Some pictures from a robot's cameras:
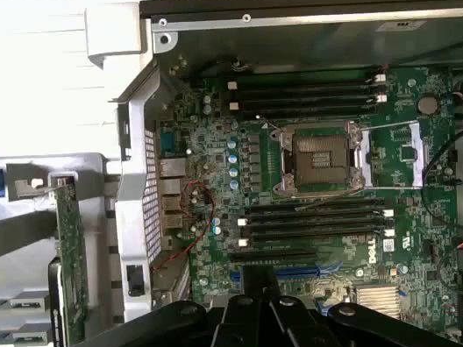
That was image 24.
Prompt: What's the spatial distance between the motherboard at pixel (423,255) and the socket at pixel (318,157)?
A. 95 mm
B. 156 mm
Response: B

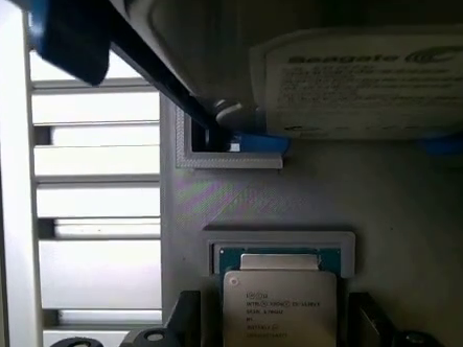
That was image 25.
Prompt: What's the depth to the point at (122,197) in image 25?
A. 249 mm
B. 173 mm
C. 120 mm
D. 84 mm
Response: B

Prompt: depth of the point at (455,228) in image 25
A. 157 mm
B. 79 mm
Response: A

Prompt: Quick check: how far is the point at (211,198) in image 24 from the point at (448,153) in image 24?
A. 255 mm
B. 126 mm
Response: A

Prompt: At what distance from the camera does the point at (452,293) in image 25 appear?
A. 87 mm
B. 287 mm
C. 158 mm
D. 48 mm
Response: C

